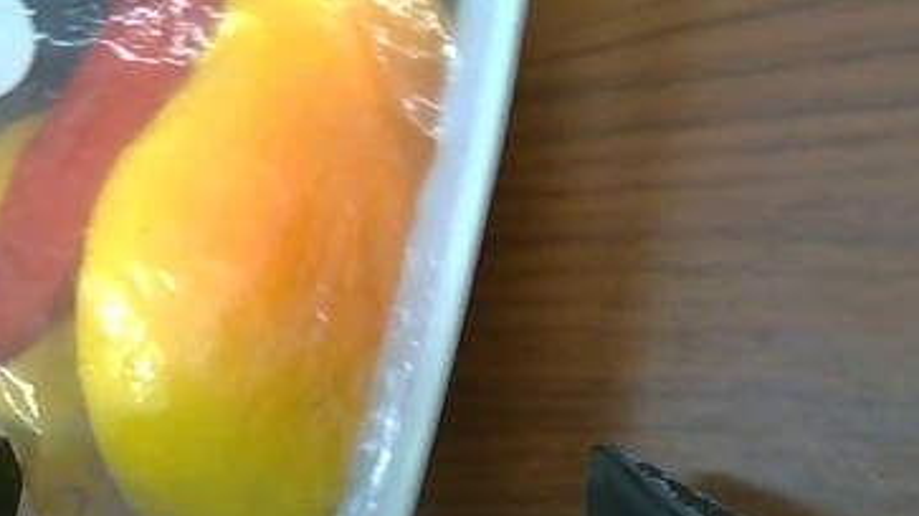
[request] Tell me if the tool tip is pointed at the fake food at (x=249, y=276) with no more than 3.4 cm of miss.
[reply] Yes
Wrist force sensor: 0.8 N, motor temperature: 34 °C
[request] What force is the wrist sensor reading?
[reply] The wrist force sensor reads 0.8 N.
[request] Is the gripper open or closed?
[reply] The gripper is open.
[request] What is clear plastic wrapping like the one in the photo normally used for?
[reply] It is normally used to cover and protect the things inside it.
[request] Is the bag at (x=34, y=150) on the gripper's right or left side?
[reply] Left
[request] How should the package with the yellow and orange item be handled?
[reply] Grip gently, avoid tearing the plastic.
